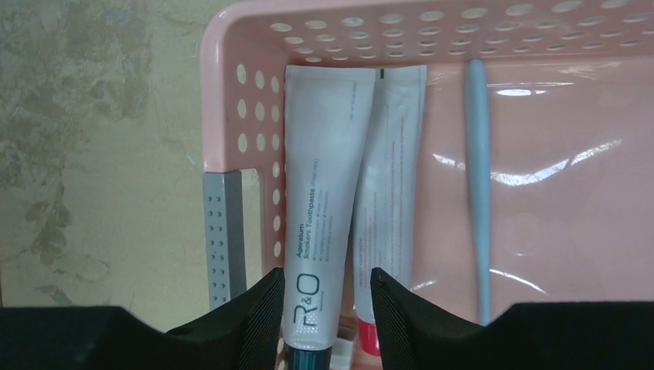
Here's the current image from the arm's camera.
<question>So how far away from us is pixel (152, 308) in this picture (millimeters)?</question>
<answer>~258 millimetres</answer>
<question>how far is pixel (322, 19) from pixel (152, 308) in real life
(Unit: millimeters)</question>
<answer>~246 millimetres</answer>
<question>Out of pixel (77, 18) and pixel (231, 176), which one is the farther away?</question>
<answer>pixel (77, 18)</answer>
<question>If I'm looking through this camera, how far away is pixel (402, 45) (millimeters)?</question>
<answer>~155 millimetres</answer>
